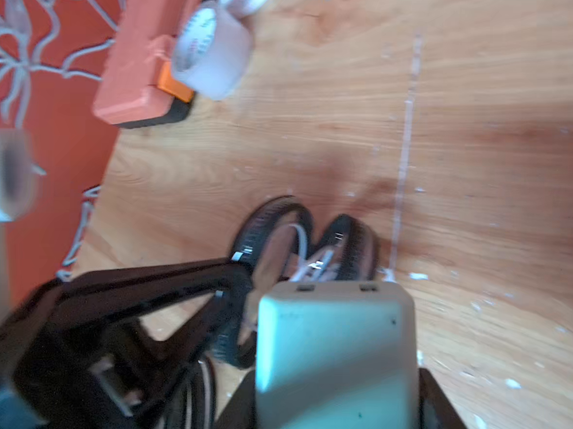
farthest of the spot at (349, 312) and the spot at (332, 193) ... spot at (332, 193)
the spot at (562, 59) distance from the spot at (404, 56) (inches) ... 4.2
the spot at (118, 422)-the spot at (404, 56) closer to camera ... spot at (118, 422)
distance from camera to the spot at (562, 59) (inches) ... 6.3
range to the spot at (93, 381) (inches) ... 6.0
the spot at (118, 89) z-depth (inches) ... 19.4
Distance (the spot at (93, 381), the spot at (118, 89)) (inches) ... 17.1
